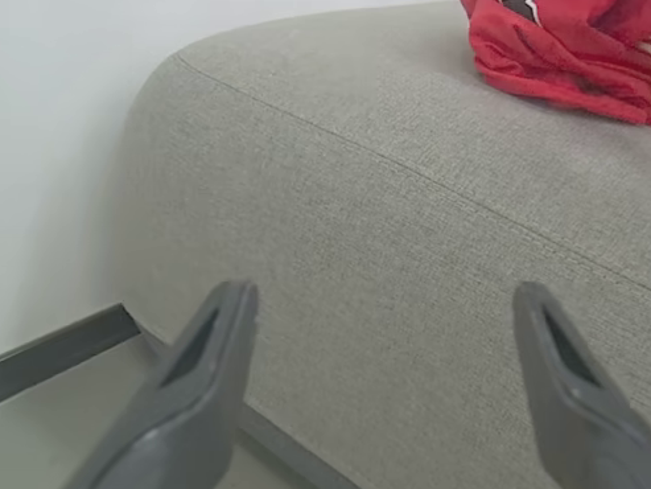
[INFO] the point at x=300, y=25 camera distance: 20 in.
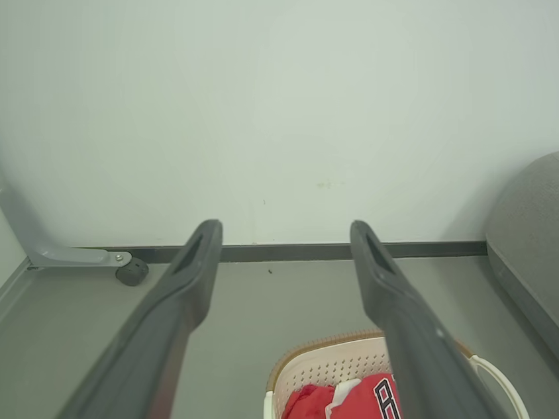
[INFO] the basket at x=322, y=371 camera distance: 18 in.
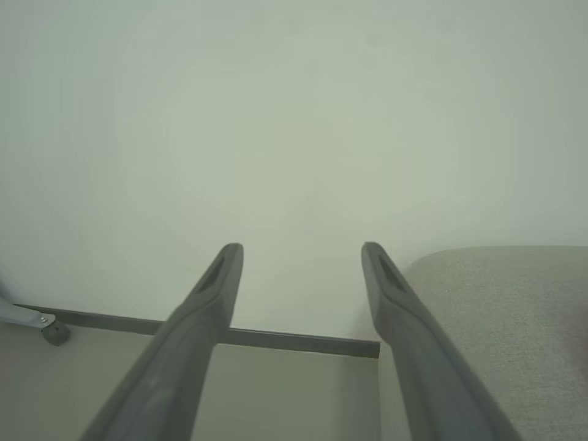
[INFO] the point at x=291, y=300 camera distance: 24 in.
